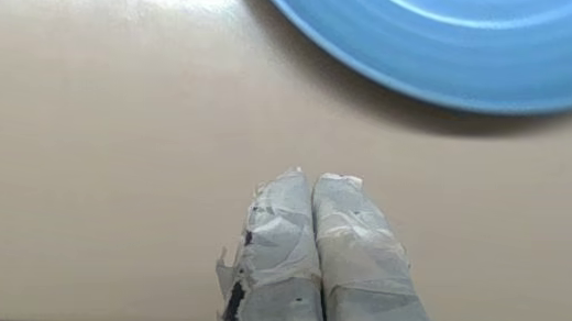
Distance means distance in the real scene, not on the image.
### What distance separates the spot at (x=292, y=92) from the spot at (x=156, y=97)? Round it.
roughly 2 inches

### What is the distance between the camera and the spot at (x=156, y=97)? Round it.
Roughly 10 inches.

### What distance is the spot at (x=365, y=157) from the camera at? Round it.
Roughly 10 inches.

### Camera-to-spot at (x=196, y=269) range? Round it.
Roughly 10 inches.

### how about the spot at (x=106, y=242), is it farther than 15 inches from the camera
No.

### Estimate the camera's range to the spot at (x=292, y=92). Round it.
That's 10 inches.

